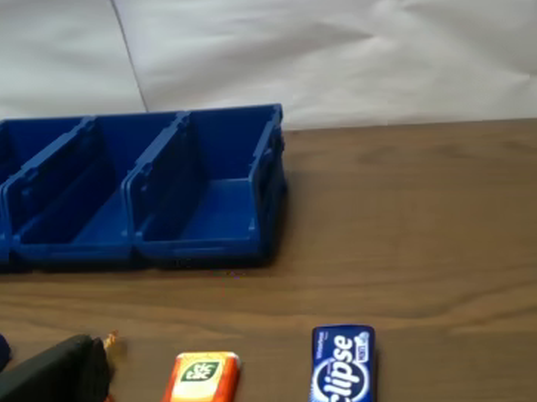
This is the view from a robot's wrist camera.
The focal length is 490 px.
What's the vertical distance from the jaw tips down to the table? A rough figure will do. 17 cm
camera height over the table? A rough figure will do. 25 cm
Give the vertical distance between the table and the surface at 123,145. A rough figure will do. 5 cm
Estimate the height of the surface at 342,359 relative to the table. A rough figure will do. 3 cm
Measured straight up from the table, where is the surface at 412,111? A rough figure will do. 2 cm
